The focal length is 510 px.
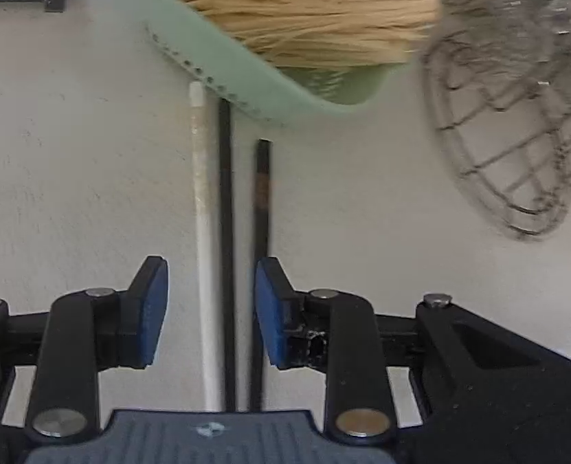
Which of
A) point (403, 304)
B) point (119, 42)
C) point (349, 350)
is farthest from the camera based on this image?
point (403, 304)

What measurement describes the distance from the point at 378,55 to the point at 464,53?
169 millimetres

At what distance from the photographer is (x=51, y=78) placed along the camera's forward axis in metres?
0.222

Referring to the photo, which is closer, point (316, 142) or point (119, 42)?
point (119, 42)

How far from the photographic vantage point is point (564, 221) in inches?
15.08

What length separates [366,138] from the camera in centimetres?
30.3

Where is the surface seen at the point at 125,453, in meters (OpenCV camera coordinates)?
(-0.018, 0.027, 0.056)

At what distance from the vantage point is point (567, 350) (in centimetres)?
34.2

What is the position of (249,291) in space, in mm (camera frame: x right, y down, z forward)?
(-16, 28, 238)

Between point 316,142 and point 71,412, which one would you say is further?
point 316,142

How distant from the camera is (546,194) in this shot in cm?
37.7

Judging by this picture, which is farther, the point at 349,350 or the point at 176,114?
the point at 176,114

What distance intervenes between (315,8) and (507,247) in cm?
21.4

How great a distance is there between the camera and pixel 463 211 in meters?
0.325

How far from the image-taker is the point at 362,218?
284 millimetres

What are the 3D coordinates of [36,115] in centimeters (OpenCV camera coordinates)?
(-11.5, -5.2, 21.4)

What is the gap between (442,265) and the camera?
0.302 metres

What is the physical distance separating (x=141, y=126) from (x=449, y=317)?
0.186 meters

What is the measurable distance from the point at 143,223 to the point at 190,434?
0.575 feet

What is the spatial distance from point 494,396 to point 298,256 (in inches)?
7.55

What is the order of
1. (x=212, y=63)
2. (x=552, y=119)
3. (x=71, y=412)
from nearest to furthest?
(x=71, y=412)
(x=212, y=63)
(x=552, y=119)

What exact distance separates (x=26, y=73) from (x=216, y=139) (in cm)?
10.1

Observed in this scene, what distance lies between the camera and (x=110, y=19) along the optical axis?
246mm
